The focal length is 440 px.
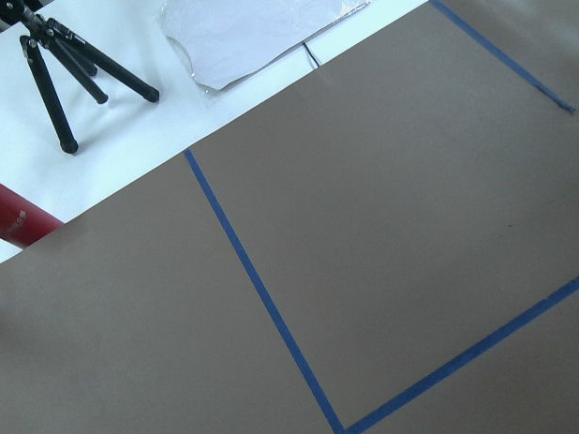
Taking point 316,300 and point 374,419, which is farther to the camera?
point 316,300

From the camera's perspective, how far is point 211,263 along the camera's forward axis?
1.692 feet

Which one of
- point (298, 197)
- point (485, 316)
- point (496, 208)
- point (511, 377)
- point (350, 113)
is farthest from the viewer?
point (350, 113)

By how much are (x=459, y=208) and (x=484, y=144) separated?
3.44 inches

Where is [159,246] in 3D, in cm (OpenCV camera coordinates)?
(-16.2, 3.6, 54.2)

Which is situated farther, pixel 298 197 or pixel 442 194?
pixel 298 197

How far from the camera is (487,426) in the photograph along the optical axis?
1.260 feet

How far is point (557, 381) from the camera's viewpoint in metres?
0.387

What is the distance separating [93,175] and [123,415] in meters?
0.441

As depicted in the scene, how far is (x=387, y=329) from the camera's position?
439mm

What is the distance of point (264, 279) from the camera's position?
49.2 centimetres

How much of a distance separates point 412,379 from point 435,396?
0.96 inches

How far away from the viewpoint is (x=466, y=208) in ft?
1.557

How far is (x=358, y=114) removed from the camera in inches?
22.01

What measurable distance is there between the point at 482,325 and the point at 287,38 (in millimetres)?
592

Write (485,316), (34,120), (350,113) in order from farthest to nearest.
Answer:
(34,120) → (350,113) → (485,316)

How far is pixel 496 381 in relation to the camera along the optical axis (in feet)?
1.305

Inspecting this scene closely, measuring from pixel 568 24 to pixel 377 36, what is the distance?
0.236 meters

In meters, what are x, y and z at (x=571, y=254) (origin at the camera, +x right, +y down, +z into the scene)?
(0.278, 0.037, 0.430)

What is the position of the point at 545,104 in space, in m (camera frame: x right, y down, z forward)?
(0.297, -0.130, 0.506)

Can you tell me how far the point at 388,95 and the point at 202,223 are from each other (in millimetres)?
288

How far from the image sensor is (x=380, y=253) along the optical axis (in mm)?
474

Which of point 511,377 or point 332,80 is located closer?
point 511,377
